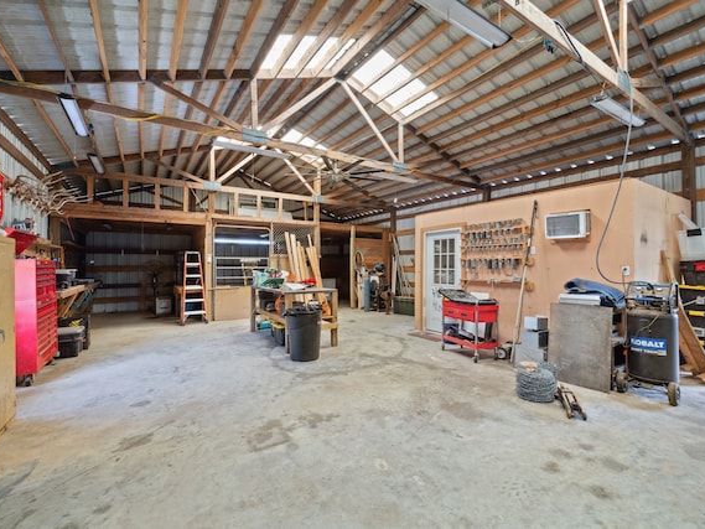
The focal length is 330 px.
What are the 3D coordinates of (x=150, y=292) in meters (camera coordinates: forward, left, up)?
(11.36, 7.09, -1.00)

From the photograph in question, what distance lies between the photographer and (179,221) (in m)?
8.10

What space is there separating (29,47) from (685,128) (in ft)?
30.6

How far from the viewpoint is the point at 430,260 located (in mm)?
6968

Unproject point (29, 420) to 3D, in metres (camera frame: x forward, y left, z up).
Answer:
(2.80, 2.83, -1.37)

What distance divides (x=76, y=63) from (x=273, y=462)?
4978 mm

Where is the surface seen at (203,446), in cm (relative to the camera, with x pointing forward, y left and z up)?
(244, 112, -136)

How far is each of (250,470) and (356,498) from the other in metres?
0.74

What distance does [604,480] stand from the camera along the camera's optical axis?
214 centimetres

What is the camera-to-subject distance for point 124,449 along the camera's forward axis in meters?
2.39

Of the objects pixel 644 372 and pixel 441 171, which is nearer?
pixel 644 372

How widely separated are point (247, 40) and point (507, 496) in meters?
5.25

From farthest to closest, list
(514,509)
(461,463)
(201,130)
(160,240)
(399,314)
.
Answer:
(160,240) > (399,314) > (201,130) > (461,463) > (514,509)

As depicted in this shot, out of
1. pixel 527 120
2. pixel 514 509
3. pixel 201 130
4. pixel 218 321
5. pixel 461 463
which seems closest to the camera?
pixel 514 509

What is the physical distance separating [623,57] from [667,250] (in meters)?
2.74

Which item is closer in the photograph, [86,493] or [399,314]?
[86,493]

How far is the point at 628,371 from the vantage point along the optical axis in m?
3.76

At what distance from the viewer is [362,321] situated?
8.58 meters

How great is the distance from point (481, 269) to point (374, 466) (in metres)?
4.30

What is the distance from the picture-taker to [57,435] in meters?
2.57

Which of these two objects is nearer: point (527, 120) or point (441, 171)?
point (527, 120)

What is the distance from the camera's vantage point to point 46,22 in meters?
3.14

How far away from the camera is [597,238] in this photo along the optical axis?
176 inches
